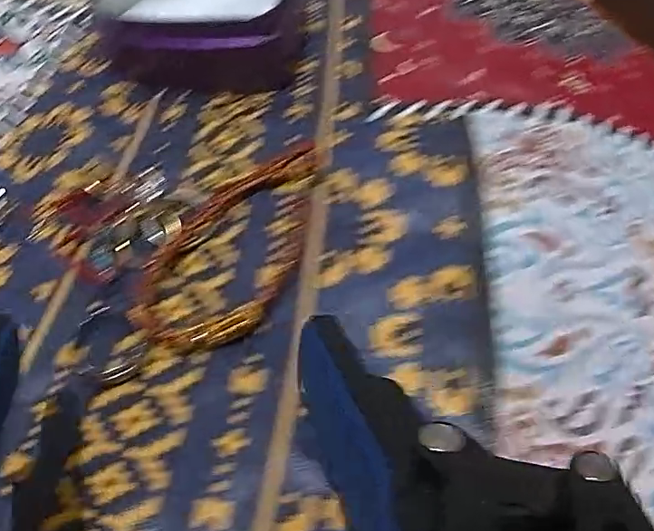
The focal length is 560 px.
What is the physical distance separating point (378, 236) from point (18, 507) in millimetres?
122

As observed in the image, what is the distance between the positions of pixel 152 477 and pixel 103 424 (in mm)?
20

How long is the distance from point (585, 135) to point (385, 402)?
0.15 m

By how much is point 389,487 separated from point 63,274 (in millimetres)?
125

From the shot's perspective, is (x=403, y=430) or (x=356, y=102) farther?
(x=356, y=102)

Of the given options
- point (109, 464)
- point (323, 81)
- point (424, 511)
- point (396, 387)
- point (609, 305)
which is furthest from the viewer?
point (323, 81)

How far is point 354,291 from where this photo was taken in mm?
157

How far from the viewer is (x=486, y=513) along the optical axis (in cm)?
7.1

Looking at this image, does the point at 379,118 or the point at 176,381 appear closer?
the point at 176,381

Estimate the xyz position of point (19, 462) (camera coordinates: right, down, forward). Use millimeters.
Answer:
(-71, 52, 118)

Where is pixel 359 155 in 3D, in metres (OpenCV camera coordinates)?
(0.011, -0.036, 0.186)

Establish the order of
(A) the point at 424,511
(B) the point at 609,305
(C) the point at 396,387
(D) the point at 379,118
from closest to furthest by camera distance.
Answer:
(A) the point at 424,511 → (C) the point at 396,387 → (B) the point at 609,305 → (D) the point at 379,118

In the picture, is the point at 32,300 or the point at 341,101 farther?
the point at 341,101

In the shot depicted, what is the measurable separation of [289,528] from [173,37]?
0.18 metres

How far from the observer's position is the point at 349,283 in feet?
0.52

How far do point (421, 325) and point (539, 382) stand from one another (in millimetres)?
36

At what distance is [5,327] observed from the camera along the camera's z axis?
94 mm

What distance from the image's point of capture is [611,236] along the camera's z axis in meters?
0.16

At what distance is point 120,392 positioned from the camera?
134 millimetres

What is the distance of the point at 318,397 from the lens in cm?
10.5

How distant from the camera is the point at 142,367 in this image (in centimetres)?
13.9

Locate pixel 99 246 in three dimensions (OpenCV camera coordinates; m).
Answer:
(-0.071, -0.005, 0.166)

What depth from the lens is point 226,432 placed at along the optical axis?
5.04 inches
